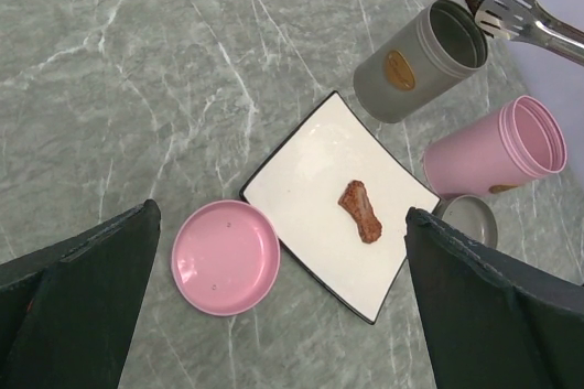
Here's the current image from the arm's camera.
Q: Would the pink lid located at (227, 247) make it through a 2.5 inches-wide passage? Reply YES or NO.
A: NO.
